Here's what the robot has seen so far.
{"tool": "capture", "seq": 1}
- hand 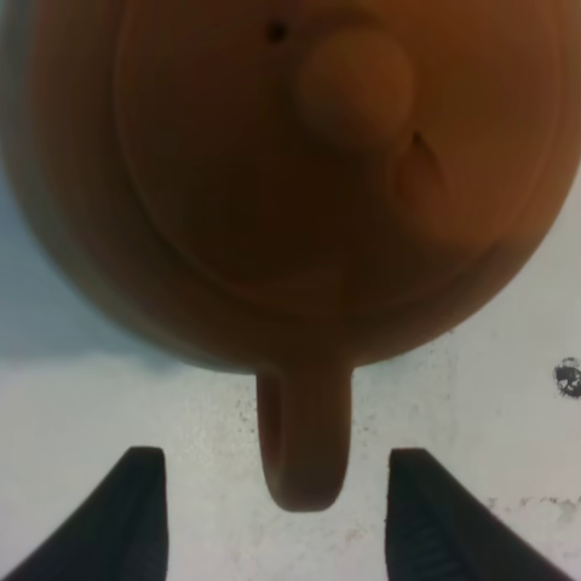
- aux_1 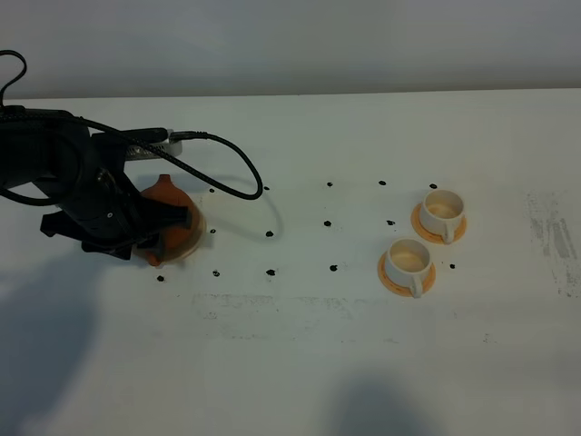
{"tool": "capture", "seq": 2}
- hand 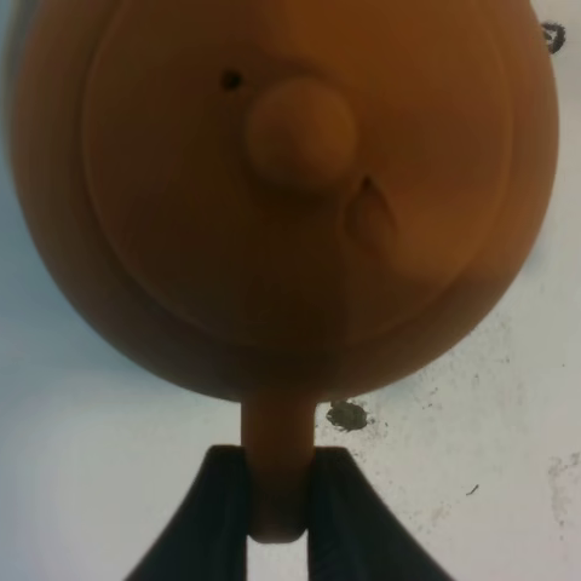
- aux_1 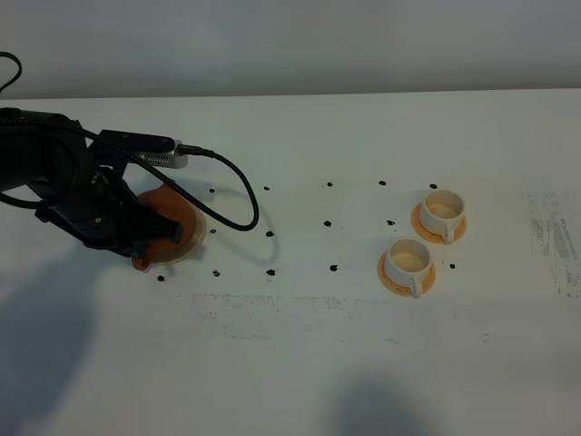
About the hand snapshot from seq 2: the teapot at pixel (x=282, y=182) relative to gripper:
left: 0 cm, up: 5 cm, back: 1 cm
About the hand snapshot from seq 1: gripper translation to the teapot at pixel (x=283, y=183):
left: 0 cm, up: 5 cm, back: 2 cm
